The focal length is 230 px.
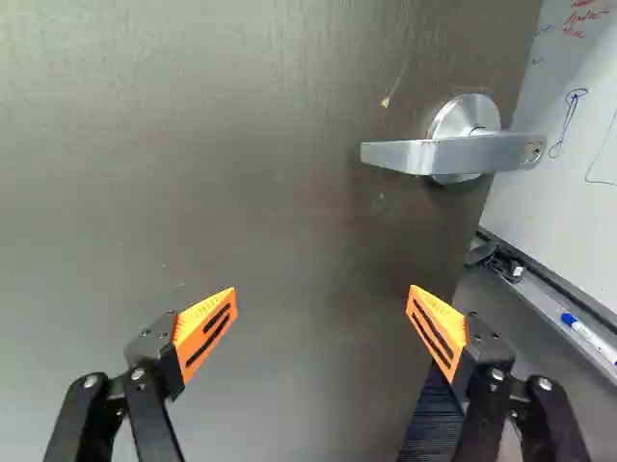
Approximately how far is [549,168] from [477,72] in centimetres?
55.3

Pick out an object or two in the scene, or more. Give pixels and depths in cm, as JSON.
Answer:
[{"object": "lever handle", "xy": [410, 158], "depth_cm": 15.1}, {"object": "whiteboard", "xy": [563, 106], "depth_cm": 50.2}, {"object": "ledge", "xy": [550, 298], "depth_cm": 51.6}]

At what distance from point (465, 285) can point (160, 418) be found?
1.192 m

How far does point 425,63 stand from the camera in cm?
17.4

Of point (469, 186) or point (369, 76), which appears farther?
point (469, 186)

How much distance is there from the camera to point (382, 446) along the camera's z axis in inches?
18.31

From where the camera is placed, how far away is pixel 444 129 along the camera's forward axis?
19.7 centimetres

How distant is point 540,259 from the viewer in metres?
0.568

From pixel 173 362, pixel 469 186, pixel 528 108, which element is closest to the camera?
pixel 173 362

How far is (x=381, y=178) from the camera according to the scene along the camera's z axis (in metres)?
0.203

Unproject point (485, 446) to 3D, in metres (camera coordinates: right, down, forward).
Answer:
(0.059, 0.072, 0.078)

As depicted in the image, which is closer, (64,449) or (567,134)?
(64,449)

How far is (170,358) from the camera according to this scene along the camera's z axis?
11.2cm

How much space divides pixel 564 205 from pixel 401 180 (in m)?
0.567

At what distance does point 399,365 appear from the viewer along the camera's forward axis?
34.9 centimetres

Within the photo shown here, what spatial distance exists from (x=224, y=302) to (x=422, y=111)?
0.218m

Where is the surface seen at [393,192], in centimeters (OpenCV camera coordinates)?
(7.2, -4.4, 21.4)

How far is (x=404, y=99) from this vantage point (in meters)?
0.181
